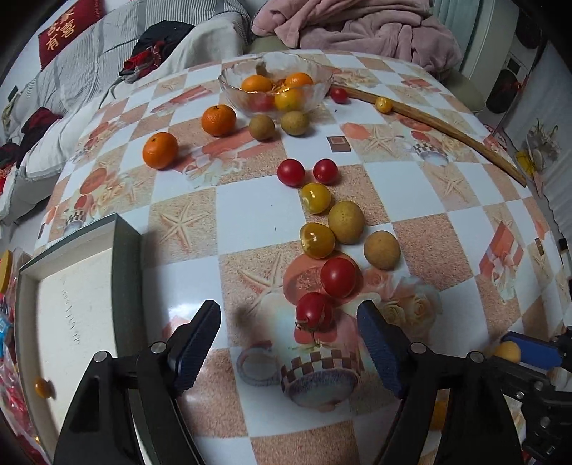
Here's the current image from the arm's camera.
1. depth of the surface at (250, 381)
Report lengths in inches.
I'd estimate 5 in.
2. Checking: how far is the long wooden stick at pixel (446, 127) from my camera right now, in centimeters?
Approximately 21 cm.
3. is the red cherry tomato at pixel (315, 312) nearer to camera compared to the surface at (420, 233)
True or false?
true
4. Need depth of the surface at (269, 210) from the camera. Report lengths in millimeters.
Maybe 167 mm.
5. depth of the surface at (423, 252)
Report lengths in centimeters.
15 cm, roughly.
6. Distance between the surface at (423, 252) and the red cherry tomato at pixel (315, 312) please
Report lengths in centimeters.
Close to 10 cm.
